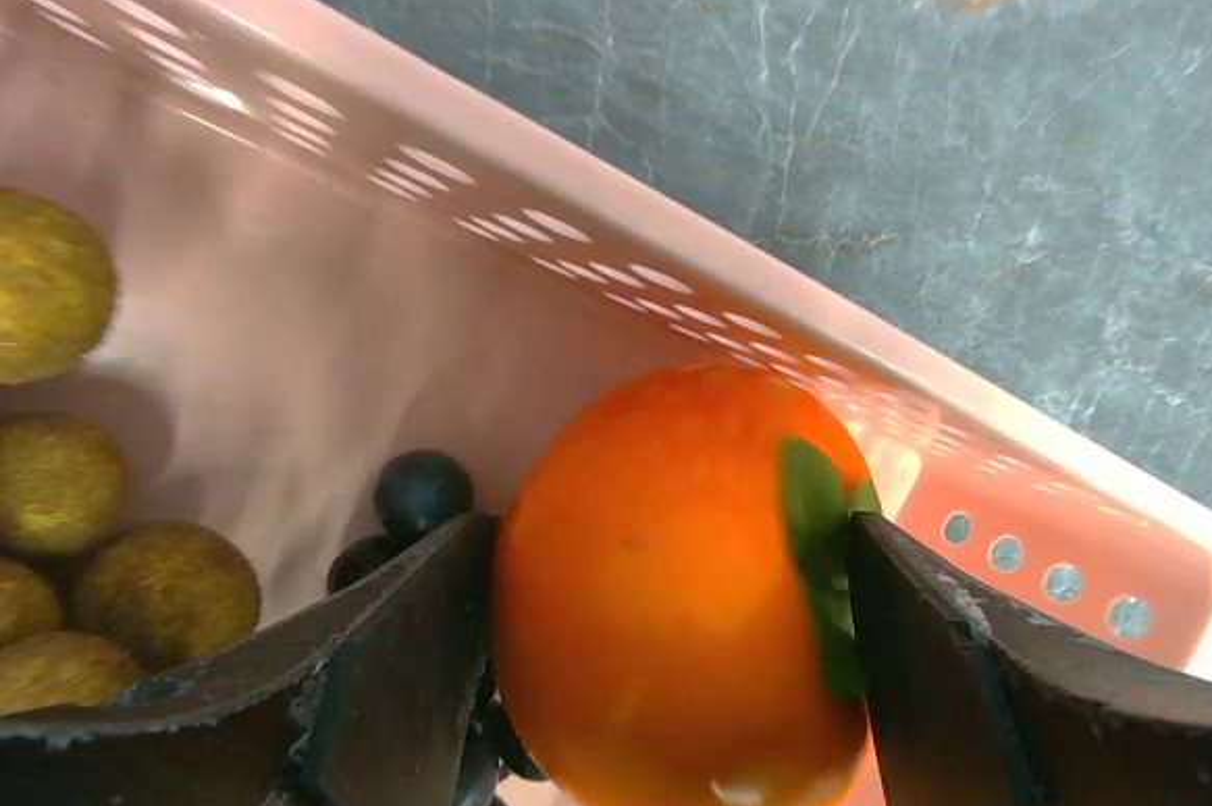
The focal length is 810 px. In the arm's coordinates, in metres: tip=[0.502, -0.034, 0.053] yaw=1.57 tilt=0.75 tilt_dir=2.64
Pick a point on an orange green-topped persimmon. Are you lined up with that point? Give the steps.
Orange green-topped persimmon: pixel (676, 672)
Going straight down, the gripper lands at: (665, 527)
Error right in the picture ≈ -0.014 m
Error up in the picture ≈ -0.007 m
Picture right, in the arm's axes = (cos(yaw), sin(yaw)) = (cos(1.57), sin(1.57)) = (0.001, 1.000)
Picture up, in the arm's axes = (-sin(yaw), cos(yaw)) = (-1.000, 0.001)
Move = error right * picture right + error up * picture up = -0.014 * (0.001, 1.000) + (-0.007) * (-1.000, 0.001) = (0.007, -0.014) m
New position = tip + move = (0.502, -0.034) + (0.007, -0.014) = (0.509, -0.048) m
Distance to move = sqrt(0.007^2 + (-0.014)^2) = 0.016 m
Lined up (within 0.02 m)? 0.016 < 0.02, so yes
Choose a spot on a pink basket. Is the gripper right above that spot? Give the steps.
Pink basket: pixel (371, 266)
Going straight down, the gripper lands at: (665, 527)
Error right in the picture ≈ -0.044 m
Error up in the picture ≈ 0.046 m
Picture right, in the arm's axes = (cos(yaw), sin(yaw)) = (cos(1.57), sin(1.57)) = (0.001, 1.000)
Picture up, in the arm's axes = (-sin(yaw), cos(yaw)) = (-1.000, 0.001)
Move = error right * picture right + error up * picture up = -0.044 * (0.001, 1.000) + 0.046 * (-1.000, 0.001) = (-0.046, -0.044) m
New position = tip + move = (0.502, -0.034) + (-0.046, -0.044) = (0.456, -0.078) m
Distance to move = sqrt((-0.046)^2 + (-0.044)^2) = 0.064 m
Lined up (within 0.02 m)? 0.064 >= 0.02, so no
